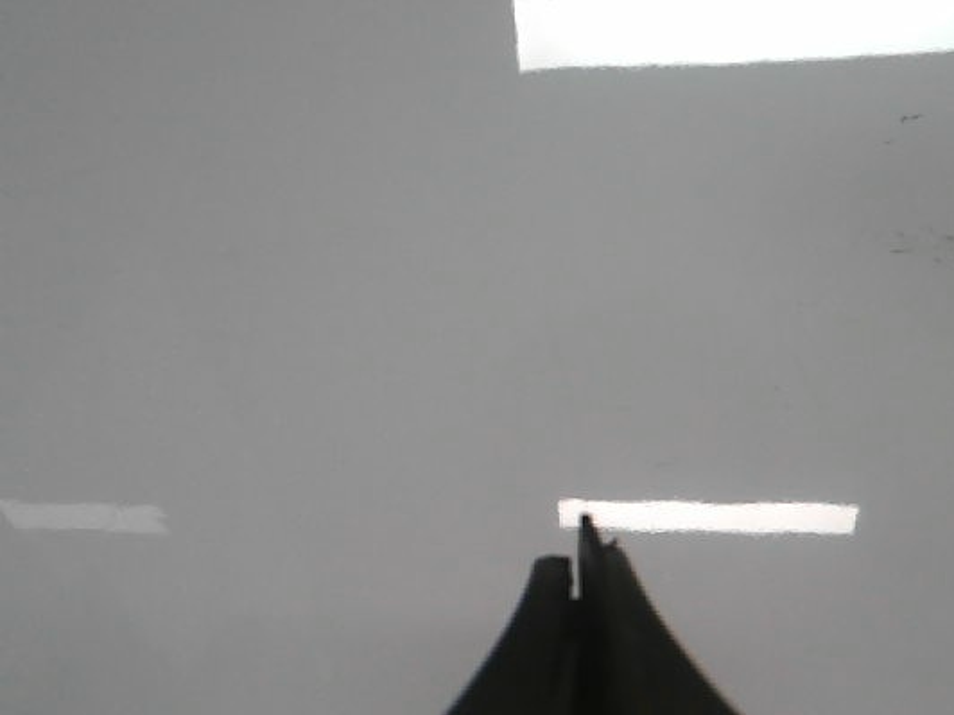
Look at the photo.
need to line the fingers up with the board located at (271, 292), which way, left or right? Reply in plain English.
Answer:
With the gripper as reference, the board located at (271, 292) sits to the left.
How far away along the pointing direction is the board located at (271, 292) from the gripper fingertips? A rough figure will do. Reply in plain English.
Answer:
The remaining forward travel before the fingers are even with the board located at (271, 292) is 0.26 metres.
